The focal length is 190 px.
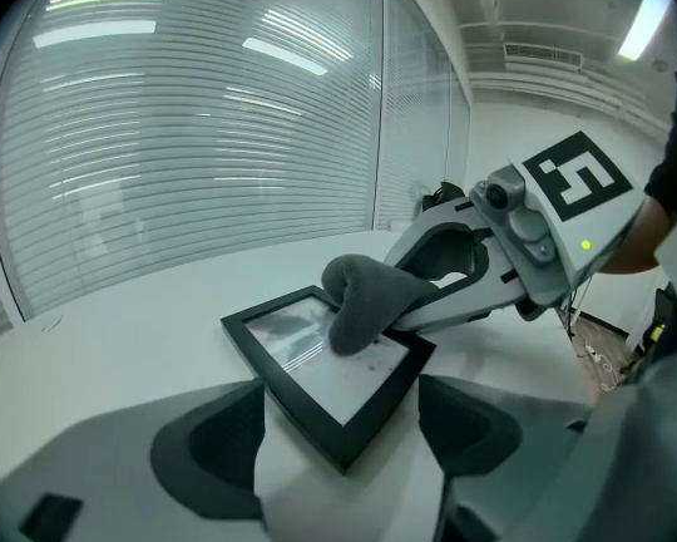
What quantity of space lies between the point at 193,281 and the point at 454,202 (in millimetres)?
356

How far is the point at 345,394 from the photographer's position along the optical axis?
102mm

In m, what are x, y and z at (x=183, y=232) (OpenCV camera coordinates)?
(-0.328, -0.086, 0.336)

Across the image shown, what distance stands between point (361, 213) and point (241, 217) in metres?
0.466

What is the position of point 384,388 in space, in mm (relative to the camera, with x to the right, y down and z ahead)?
(29, 74, 105)

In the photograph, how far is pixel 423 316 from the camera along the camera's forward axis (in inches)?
5.05

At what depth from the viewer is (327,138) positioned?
51.3 cm

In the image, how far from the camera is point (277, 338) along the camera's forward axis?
145 mm

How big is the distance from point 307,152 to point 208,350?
53.2 cm

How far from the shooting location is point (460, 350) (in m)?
0.156

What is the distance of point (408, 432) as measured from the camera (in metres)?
0.088

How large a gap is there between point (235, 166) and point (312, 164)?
22.3 centimetres

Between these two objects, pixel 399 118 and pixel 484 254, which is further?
pixel 399 118

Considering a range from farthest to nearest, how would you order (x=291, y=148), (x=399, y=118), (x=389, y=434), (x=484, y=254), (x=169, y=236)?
(x=399, y=118), (x=291, y=148), (x=169, y=236), (x=484, y=254), (x=389, y=434)

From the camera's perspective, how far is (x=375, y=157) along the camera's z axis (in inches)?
26.41

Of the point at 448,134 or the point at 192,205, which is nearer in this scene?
the point at 192,205

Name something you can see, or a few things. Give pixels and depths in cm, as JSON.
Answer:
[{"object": "cloth", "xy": [369, 300], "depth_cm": 11.6}]

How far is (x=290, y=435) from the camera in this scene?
0.277ft
